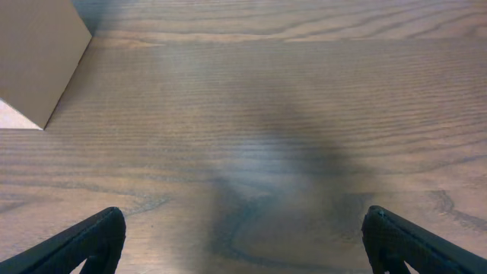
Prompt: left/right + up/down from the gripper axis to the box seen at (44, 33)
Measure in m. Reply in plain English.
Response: The move is 0.178 m left and 0.063 m up.

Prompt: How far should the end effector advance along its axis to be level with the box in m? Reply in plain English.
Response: 0.164 m in the pointing direction.

